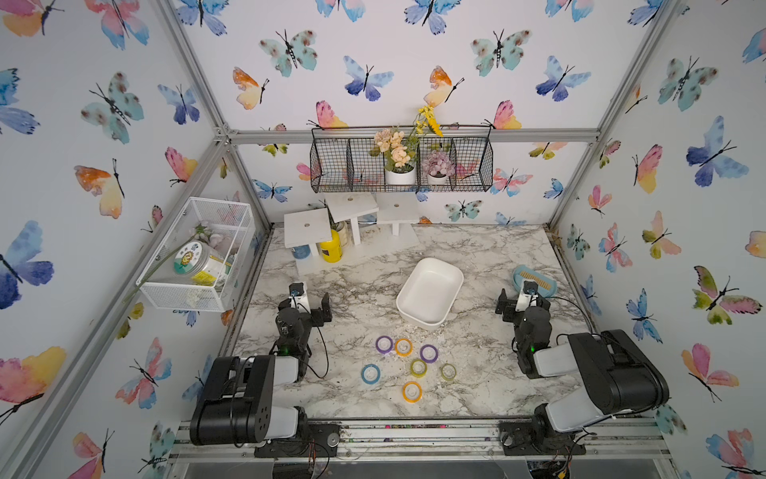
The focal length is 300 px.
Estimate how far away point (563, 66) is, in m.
0.83
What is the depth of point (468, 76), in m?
0.85
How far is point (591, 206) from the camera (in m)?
1.04
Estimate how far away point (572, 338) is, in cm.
52.6
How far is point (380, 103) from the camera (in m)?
0.91
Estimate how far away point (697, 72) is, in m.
0.66
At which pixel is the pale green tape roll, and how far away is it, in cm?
(448, 371), 86.4 cm
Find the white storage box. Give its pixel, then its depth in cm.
(429, 295), 102.2 cm
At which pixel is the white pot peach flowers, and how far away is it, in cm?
(398, 149), 82.0 cm
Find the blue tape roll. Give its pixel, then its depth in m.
(363, 378), 0.850 m
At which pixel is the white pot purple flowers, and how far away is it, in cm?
(438, 165), 88.9 cm
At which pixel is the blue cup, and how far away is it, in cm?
(303, 252), 107.7 cm
